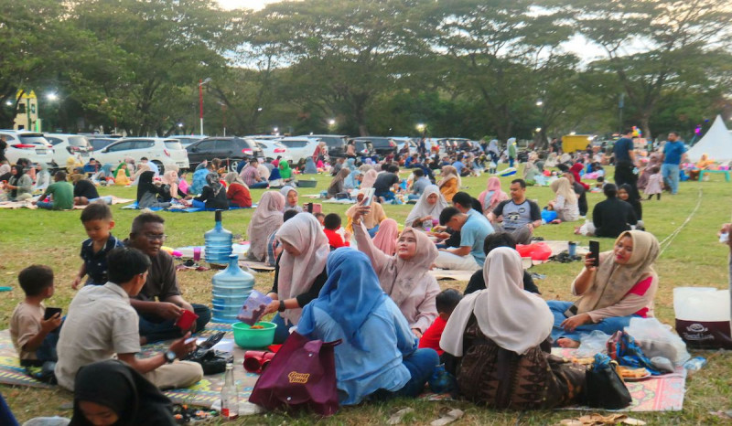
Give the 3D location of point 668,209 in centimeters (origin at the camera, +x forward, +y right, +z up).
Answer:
(1495, 582, 6)

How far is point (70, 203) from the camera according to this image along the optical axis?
1477 centimetres

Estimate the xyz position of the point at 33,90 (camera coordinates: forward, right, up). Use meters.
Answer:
(37.41, -16.01, 5.92)

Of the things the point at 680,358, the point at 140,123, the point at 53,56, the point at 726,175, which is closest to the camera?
the point at 680,358

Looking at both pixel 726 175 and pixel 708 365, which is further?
pixel 726 175

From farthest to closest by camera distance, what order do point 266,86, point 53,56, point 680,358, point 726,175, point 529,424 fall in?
point 266,86, point 53,56, point 726,175, point 680,358, point 529,424

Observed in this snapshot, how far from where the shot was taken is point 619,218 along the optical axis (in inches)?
426

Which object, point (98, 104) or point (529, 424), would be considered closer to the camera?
point (529, 424)

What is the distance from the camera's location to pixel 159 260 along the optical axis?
5660 mm

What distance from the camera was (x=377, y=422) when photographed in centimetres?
417

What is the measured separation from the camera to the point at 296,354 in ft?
13.9

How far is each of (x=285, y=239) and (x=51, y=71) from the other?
31904 millimetres

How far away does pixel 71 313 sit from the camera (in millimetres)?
4234

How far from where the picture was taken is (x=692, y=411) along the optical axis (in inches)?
169

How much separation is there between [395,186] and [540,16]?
104 feet

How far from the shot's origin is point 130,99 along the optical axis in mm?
39500

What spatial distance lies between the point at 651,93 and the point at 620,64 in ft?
8.20

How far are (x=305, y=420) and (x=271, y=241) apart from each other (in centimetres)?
479

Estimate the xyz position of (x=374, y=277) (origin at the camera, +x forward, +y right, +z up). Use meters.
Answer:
(4.46, 0.05, -0.37)

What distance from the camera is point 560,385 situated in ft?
14.0

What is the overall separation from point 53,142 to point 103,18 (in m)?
14.6

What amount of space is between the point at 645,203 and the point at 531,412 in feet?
43.2

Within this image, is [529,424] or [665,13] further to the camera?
[665,13]
